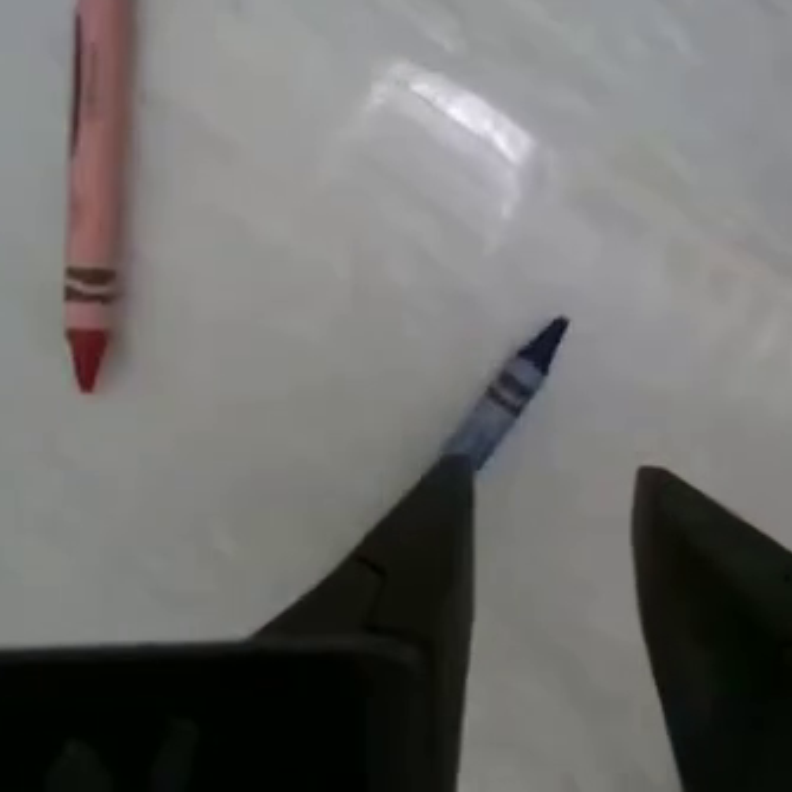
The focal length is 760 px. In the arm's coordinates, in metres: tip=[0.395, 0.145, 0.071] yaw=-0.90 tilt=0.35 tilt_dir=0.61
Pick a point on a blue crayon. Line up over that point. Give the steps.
Blue crayon: at (507, 396)
Going straight down, the gripper lands at: (528, 457)
Error right in the picture ≈ -0.004 m
Error up in the picture ≈ 0.012 m
Picture right, in the arm's axes = (cos(yaw), sin(yaw)) = (cos(-0.90), sin(-0.90)) = (0.622, -0.783)
Picture up, in the arm's axes = (-sin(yaw), cos(yaw)) = (0.783, 0.622)
Move = error right · picture right + error up · picture up = -0.004 · (0.622, -0.783) + 0.012 · (0.783, 0.622) = (0.007, 0.011) m
Target = tip + move = (0.395, 0.145) + (0.007, 0.011) = (0.402, 0.156) m
Distance to move = √(0.007² + 0.011²) = 0.013 m
Lined up to begin with (within 0.02 m)? 0.013 < 0.02, so yes
